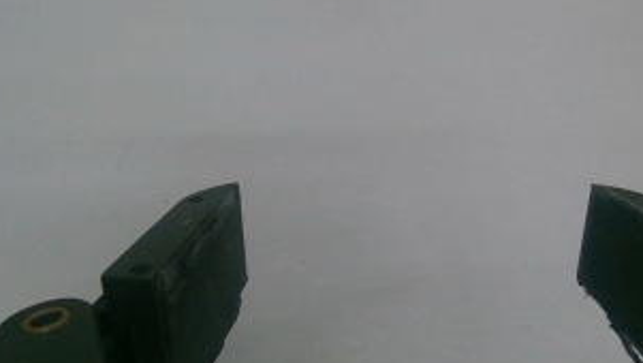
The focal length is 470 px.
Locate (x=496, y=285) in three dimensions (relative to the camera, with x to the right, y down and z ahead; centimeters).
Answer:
(5.8, 3.4, 14.6)

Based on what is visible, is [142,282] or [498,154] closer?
[142,282]

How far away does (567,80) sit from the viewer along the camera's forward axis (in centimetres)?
21.8

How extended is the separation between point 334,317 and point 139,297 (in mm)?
79

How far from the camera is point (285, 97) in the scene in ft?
0.61

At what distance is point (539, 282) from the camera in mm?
149

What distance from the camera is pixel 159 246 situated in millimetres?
73

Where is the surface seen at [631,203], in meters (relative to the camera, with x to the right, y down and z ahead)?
(0.056, 0.004, 0.078)

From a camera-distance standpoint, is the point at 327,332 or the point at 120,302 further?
the point at 327,332

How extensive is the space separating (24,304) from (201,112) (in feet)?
0.27

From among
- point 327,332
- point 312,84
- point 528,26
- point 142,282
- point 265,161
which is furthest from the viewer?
point 528,26

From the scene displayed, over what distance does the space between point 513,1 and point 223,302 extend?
0.24 metres

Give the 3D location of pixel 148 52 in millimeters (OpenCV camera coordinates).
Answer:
(-67, -50, 191)

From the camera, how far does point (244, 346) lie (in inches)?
5.00

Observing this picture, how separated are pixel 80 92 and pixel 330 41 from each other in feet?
0.33

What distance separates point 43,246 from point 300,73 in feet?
0.36

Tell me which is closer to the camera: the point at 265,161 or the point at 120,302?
the point at 120,302

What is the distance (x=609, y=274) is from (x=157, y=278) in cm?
7.9

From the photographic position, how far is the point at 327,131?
17.8 cm

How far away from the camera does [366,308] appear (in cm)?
13.7

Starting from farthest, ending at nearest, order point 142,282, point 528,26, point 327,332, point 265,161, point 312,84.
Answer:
point 528,26
point 312,84
point 265,161
point 327,332
point 142,282

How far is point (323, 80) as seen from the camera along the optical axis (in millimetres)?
195

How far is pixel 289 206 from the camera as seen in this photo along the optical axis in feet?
0.51
